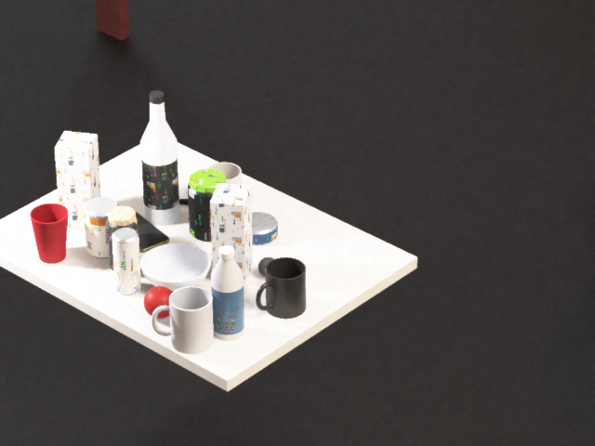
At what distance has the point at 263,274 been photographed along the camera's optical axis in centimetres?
473.1

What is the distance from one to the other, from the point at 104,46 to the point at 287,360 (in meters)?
1.716

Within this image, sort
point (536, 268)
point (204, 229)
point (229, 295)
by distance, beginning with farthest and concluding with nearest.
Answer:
point (536, 268), point (204, 229), point (229, 295)

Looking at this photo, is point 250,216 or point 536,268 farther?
point 536,268

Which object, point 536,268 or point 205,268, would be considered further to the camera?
point 536,268

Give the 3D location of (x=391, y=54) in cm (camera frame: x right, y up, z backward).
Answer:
(28.6, 51.1, -700.6)

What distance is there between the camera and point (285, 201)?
196.65 inches

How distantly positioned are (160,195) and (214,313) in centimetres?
42.4

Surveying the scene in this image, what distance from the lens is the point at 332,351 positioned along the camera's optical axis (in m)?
5.726

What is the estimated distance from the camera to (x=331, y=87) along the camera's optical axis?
269.15 inches

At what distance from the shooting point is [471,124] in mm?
6649

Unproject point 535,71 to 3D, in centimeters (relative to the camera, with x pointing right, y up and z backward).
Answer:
(70.9, 45.4, -691.3)

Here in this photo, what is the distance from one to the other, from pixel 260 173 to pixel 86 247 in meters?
1.661

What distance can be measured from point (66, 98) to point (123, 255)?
2.221m

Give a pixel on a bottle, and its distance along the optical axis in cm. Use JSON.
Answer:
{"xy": [228, 296], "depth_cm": 450.5}

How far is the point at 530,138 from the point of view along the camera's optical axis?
658.2 cm

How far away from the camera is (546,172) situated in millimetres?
6429

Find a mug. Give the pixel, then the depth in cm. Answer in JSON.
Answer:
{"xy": [284, 288], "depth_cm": 458.5}

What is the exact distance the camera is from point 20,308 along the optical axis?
589.4 cm
